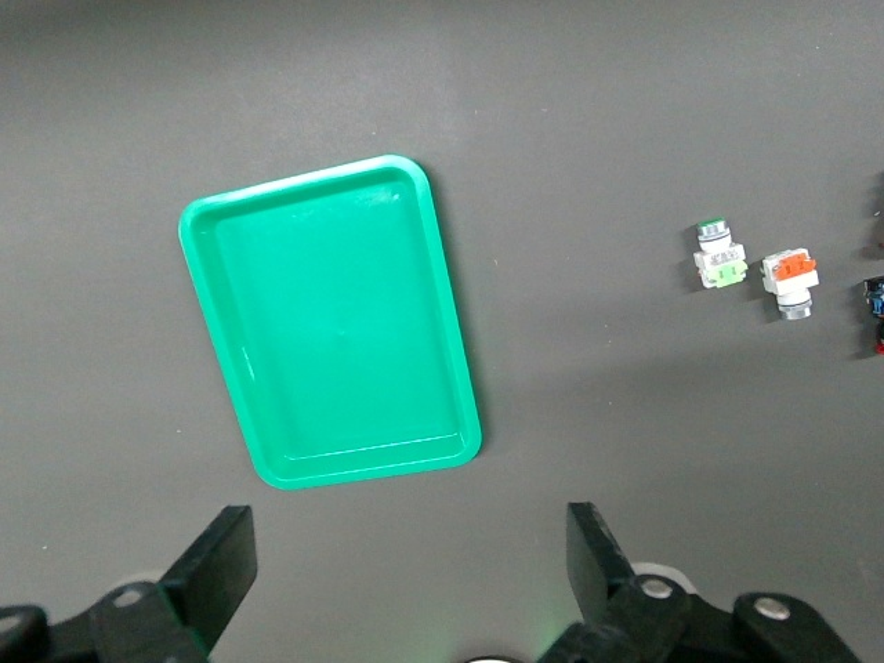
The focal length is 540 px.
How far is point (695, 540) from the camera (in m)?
0.612
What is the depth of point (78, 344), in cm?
61.8
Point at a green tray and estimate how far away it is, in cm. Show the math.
Pixel: (321, 275)
Endpoints: (296, 177), (367, 478)
Size in pixels = √((367 - 296)² + (478 - 177)²) = 309 px
Physical size ≈ 32.9 cm
Distance = focal length · physical size / size in pixels = 540 · 32.9 / 309 = 57.5 cm
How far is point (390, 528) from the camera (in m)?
0.645
